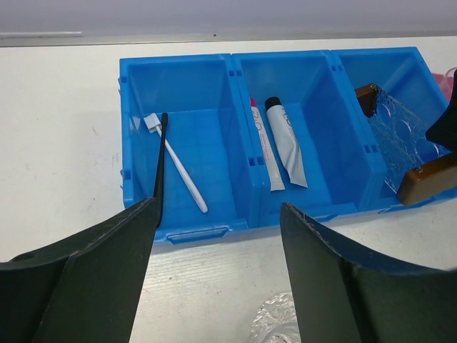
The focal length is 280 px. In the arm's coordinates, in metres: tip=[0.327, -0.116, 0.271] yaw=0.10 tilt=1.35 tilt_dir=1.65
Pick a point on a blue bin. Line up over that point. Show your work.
Blue bin: at (246, 168)
Spot straight below the gripper: (201, 271)
Gap right in the picture ≈ 0.042 m
Gap up in the picture ≈ 0.102 m
Picture right, in the arm's axes = (cos(yaw), sin(yaw)) = (cos(0.10), sin(0.10)) = (0.995, 0.100)
Picture up, in the arm's axes = (-sin(yaw), cos(yaw)) = (-0.100, 0.995)
Move = gap right × picture right + gap up × picture up = 0.042 × (0.995, 0.100) + 0.102 × (-0.100, 0.995) = (0.032, 0.106) m
Goal = tip + move = (0.327, -0.116) + (0.032, 0.106) = (0.359, -0.010) m
Length of the move = √(0.032² + 0.106²) = 0.111 m
Lined up before moving (within 0.02 m)? 0.111 ≥ 0.02, so no
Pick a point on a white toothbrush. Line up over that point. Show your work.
White toothbrush: at (182, 171)
Spot straight below the gripper: (201, 271)
Gap right in the picture ≈ -0.037 m
Gap up in the picture ≈ 0.135 m
Picture right, in the arm's axes = (cos(yaw), sin(yaw)) = (cos(0.10), sin(0.10)) = (0.995, 0.100)
Picture up, in the arm's axes = (-sin(yaw), cos(yaw)) = (-0.100, 0.995)
Move = gap right × picture right + gap up × picture up = -0.037 × (0.995, 0.100) + 0.135 × (-0.100, 0.995) = (-0.050, 0.131) m
Goal = tip + move = (0.327, -0.116) + (-0.050, 0.131) = (0.277, 0.015) m
Length of the move = √((-0.050)² + 0.131²) = 0.140 m
Lined up before moving (within 0.02 m)? 0.140 ≥ 0.02, so no
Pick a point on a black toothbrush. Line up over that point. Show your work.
Black toothbrush: at (161, 153)
Spot straight below the gripper: (201, 271)
Gap right in the picture ≈ -0.071 m
Gap up in the picture ≈ 0.162 m
Picture right, in the arm's axes = (cos(yaw), sin(yaw)) = (cos(0.10), sin(0.10)) = (0.995, 0.100)
Picture up, in the arm's axes = (-sin(yaw), cos(yaw)) = (-0.100, 0.995)
Move = gap right × picture right + gap up × picture up = -0.071 × (0.995, 0.100) + 0.162 × (-0.100, 0.995) = (-0.087, 0.154) m
Goal = tip + move = (0.327, -0.116) + (-0.087, 0.154) = (0.240, 0.038) m
Length of the move = √((-0.087)² + 0.154²) = 0.177 m
Lined up before moving (within 0.02 m)? 0.177 ≥ 0.02, so no
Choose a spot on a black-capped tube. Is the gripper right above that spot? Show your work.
Black-capped tube: at (285, 139)
Spot straight below the gripper: (201, 271)
Gap right in the picture ≈ 0.118 m
Gap up in the picture ≈ 0.194 m
Picture right, in the arm's axes = (cos(yaw), sin(yaw)) = (cos(0.10), sin(0.10)) = (0.995, 0.100)
Picture up, in the arm's axes = (-sin(yaw), cos(yaw)) = (-0.100, 0.995)
Move = gap right × picture right + gap up × picture up = 0.118 × (0.995, 0.100) + 0.194 × (-0.100, 0.995) = (0.098, 0.205) m
Goal = tip + move = (0.327, -0.116) + (0.098, 0.205) = (0.425, 0.089) m
Length of the move = √(0.098² + 0.205²) = 0.227 m
Lined up (within 0.02 m)? 0.227 ≥ 0.02, so no
